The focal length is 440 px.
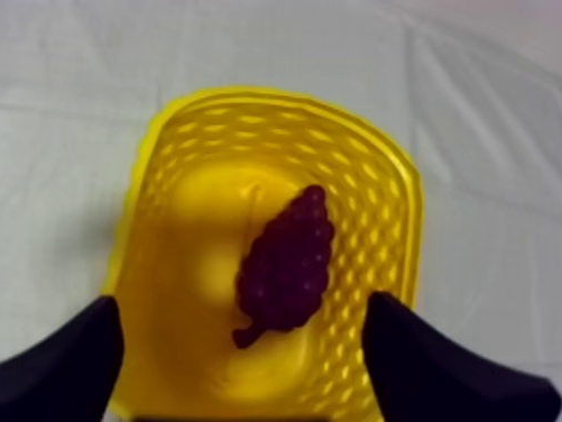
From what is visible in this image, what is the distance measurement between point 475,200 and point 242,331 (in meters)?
0.25

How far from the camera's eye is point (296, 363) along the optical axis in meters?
0.32

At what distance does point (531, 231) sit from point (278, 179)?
10.90 inches

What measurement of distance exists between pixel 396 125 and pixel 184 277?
0.23 meters

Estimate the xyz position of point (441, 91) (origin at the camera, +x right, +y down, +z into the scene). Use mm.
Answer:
(164, -121, 411)

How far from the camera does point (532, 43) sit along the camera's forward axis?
43.6 centimetres

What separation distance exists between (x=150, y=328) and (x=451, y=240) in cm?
26.9

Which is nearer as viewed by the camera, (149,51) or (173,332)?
(173,332)

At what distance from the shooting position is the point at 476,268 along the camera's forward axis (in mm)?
379

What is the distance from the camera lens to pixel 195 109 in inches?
9.63

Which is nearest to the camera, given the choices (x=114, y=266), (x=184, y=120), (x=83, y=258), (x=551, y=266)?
(x=114, y=266)

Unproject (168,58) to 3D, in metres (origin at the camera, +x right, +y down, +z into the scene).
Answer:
(-0.095, -0.131, 0.351)

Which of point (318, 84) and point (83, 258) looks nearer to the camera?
point (83, 258)

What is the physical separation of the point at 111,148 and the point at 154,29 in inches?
4.63

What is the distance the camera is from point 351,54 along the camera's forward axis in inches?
15.52

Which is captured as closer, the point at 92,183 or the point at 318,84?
the point at 92,183

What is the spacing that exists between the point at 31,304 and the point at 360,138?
0.27m

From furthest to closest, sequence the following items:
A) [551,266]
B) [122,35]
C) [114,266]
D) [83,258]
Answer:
[551,266], [122,35], [83,258], [114,266]

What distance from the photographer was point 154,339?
0.993 feet

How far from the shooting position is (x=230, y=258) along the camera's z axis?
328 mm

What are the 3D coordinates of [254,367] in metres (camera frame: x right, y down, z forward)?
(-0.020, 0.118, 0.315)

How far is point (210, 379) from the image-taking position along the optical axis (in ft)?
1.00

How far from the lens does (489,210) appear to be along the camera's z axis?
39.6 cm
